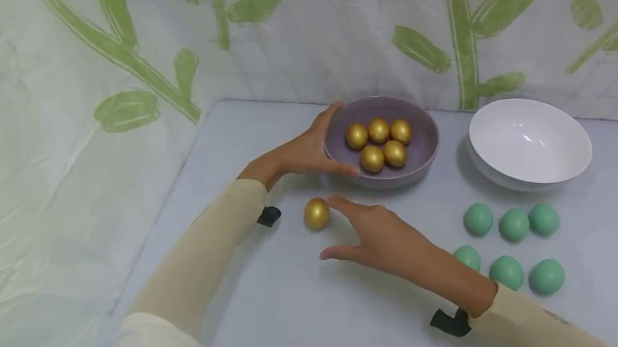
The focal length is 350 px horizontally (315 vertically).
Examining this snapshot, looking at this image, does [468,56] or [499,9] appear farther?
[468,56]

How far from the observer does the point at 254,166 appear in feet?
1.749

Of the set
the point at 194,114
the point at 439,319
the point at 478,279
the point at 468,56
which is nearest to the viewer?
the point at 478,279

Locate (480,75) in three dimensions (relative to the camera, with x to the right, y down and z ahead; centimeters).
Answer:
(30.9, -19.9, 58.5)

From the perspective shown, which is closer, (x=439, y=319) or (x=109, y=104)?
(x=439, y=319)

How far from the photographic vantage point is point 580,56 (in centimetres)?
50.1

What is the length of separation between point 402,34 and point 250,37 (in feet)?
0.832

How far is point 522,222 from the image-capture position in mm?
510

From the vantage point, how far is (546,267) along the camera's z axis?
459mm

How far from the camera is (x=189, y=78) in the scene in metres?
0.702

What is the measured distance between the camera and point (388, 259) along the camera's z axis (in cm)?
40.8

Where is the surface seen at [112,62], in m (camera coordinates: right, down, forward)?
(-0.257, -0.165, 0.522)

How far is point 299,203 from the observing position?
2.034 feet

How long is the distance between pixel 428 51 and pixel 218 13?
1.117 feet

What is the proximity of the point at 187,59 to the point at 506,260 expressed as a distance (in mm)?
658

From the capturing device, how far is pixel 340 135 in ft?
2.127

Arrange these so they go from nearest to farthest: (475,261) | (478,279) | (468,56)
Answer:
1. (478,279)
2. (475,261)
3. (468,56)

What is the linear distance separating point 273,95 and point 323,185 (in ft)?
0.820

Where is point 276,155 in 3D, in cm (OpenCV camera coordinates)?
(-4.6, -3.0, 52.8)

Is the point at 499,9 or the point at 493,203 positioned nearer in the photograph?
the point at 499,9

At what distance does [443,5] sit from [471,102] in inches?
9.46

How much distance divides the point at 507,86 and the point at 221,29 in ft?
1.677

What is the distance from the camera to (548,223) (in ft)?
1.651
